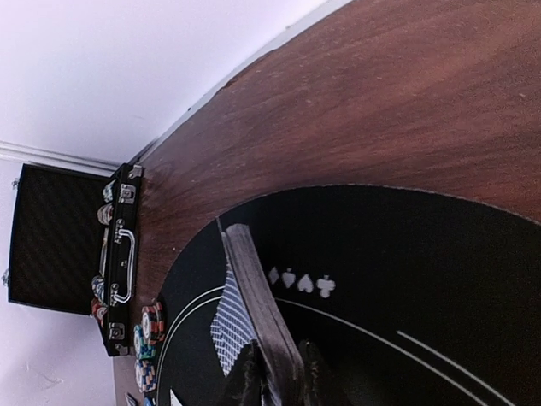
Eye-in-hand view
So how far away from us is pixel (83, 200) in this picture?
A. 97cm B. 53cm C. 28cm D. 179cm
B.
Can you tell how far pixel (391, 134) is from the camera?
A. 15cm B. 10cm
B.
Please tell me the depth of pixel (127, 302) as seen from the camera.
A. 38cm B. 64cm
A.
Tell me the distance between the camera and pixel (144, 113).
A. 21cm B. 33cm
B.
How far into the scene is pixel (367, 104), counting from the camera?
A. 6cm B. 11cm C. 3cm
B.
How far does the camera sit from pixel (464, 49)?
A. 8cm B. 4cm
A.
